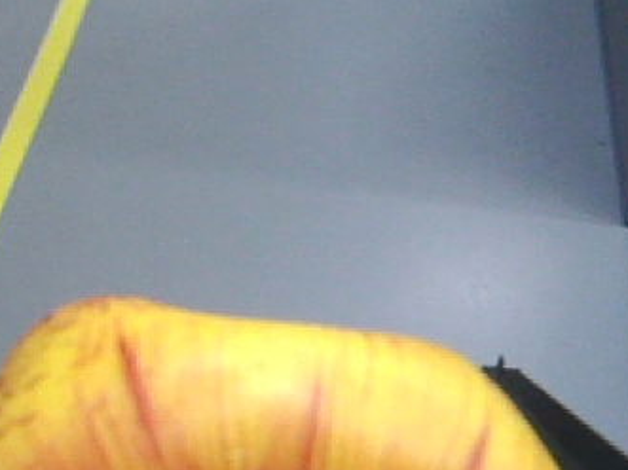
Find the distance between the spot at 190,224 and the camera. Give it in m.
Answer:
1.47 m
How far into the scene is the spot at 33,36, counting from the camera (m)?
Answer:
1.77 m
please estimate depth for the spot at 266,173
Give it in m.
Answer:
1.52 m
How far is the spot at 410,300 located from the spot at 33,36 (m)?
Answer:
0.93 m
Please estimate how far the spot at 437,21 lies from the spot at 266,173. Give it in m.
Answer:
0.46 m
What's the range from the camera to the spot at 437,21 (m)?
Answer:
1.71 m
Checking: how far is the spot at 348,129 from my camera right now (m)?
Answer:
1.56 m
